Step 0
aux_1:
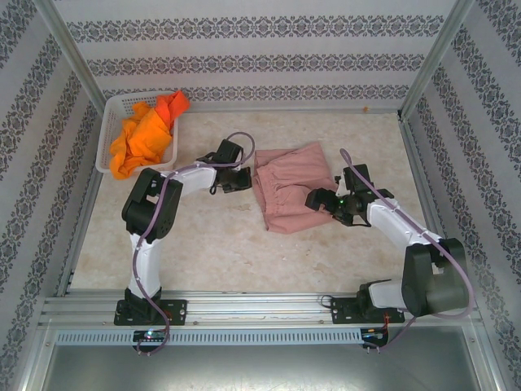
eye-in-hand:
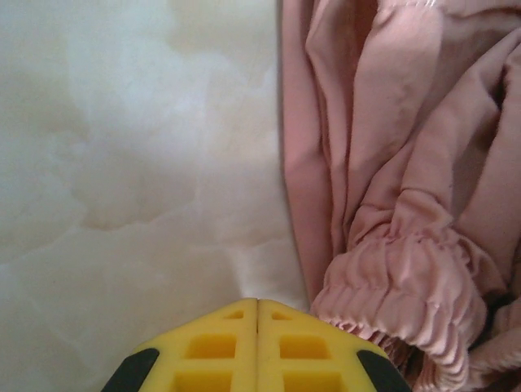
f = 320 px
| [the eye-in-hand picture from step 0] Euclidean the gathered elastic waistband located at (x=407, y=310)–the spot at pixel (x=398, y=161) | 4.3 cm. |
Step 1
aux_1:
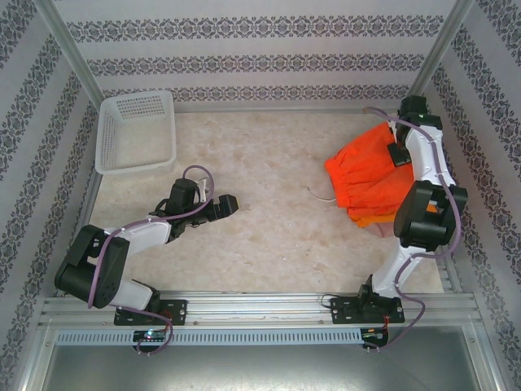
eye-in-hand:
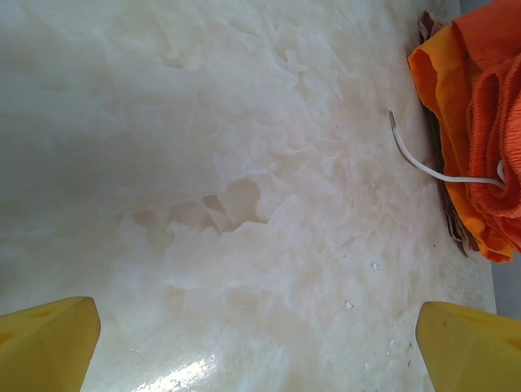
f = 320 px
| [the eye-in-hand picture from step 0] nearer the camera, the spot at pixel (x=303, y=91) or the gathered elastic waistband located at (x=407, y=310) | The gathered elastic waistband located at (x=407, y=310). |
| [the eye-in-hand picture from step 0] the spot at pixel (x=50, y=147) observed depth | 7.2 cm. |
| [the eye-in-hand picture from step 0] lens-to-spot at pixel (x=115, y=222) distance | 8.0 cm. |
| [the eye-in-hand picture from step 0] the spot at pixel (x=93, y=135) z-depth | 7.6 cm. |
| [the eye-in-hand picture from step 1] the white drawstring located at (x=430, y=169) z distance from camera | 35.8 cm. |
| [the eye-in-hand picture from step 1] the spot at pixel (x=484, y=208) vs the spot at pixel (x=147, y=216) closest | The spot at pixel (x=147, y=216). |
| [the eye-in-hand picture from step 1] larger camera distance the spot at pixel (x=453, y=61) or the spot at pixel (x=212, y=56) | The spot at pixel (x=453, y=61). |
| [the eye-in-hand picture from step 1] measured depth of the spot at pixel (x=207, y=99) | 16.6 cm. |
